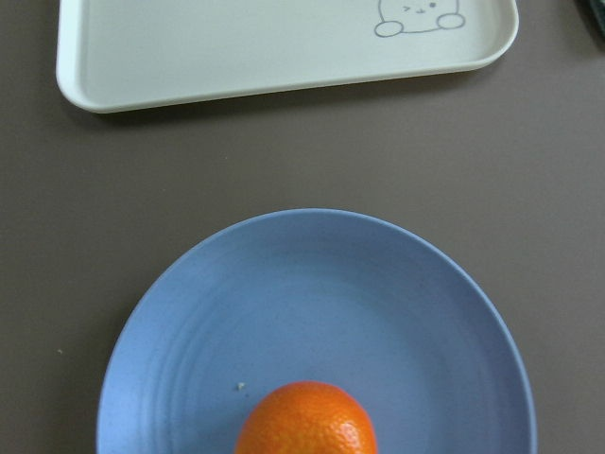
Looking at this photo, what's the depth of the spot at pixel (x=445, y=227)? 0.269 m
What is the depth value of the spot at pixel (x=131, y=245)? 0.283 m
Figure out whether the spot at pixel (x=528, y=14) or the spot at pixel (x=123, y=364) is nearer the camera. The spot at pixel (x=123, y=364)
How far from the camera would you say the spot at pixel (x=274, y=249) is? 0.258 m
distance the spot at pixel (x=445, y=227) and the spot at pixel (x=399, y=259) 0.043 m
how far is the spot at pixel (x=352, y=161) from the spot at pixel (x=131, y=245) in real life 0.152 m
